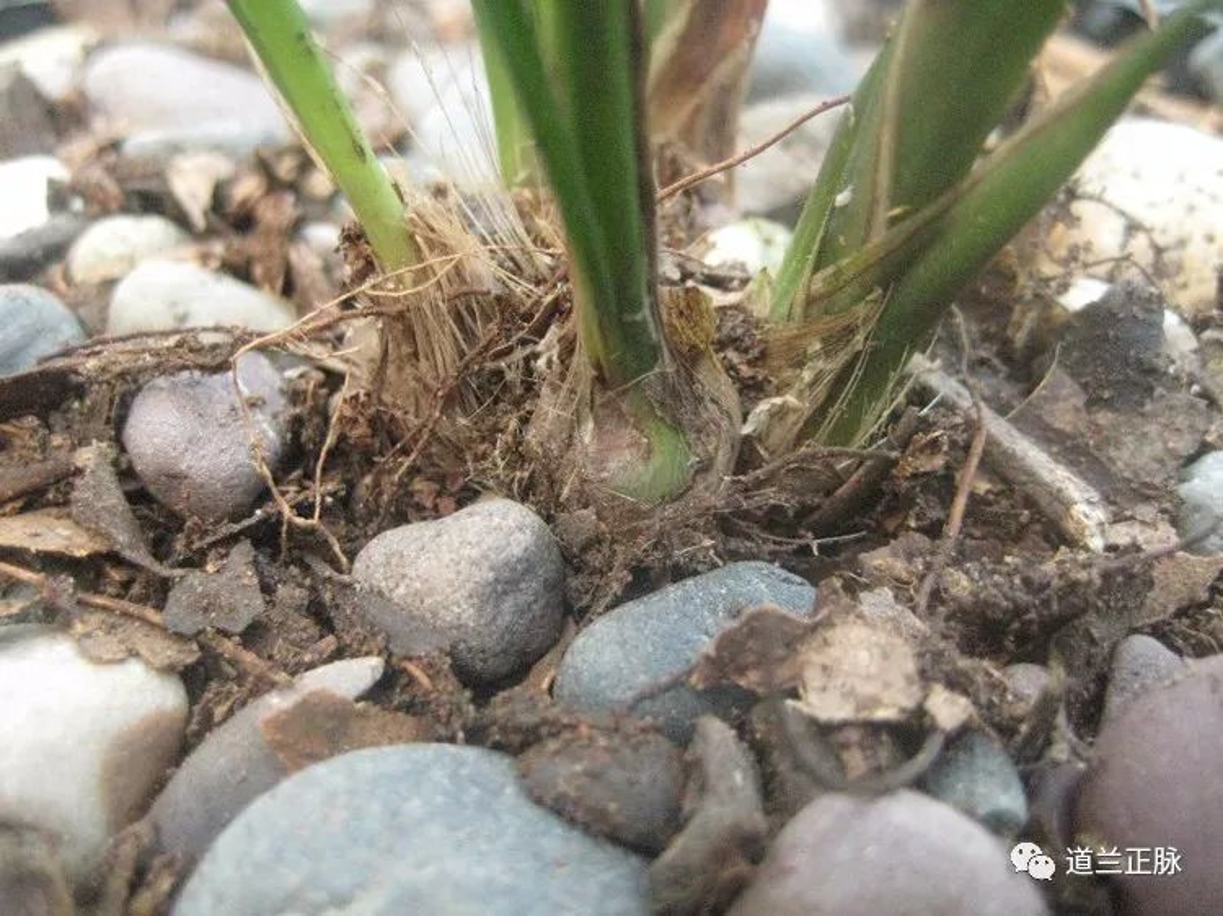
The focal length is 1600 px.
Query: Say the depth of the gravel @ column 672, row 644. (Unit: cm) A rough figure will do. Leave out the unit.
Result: 15
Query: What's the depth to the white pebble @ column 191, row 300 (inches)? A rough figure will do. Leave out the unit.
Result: 8
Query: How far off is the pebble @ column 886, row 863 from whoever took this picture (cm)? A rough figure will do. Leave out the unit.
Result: 13
